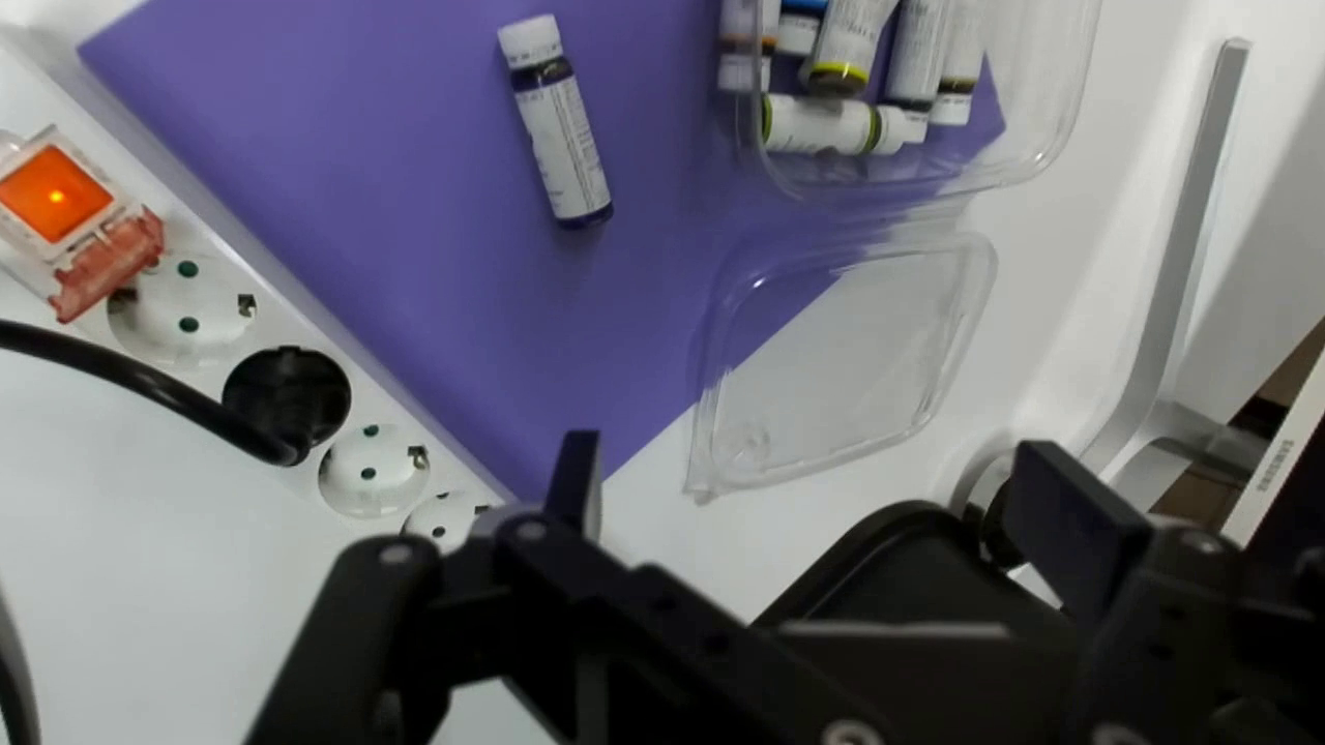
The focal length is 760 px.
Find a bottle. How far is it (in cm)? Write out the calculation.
Location: (550, 101)
Edges: (528, 132), (586, 114)
Span in the image = √((586 − 528)² + (132 − 114)²) = 61 px
Real span ≈ 2.3 cm
Distance = focal length × real span / span in the image = 760 × 2.3 / 61 = 28.7 cm
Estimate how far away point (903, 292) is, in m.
0.428
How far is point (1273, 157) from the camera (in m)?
0.550
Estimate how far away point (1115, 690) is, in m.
0.076
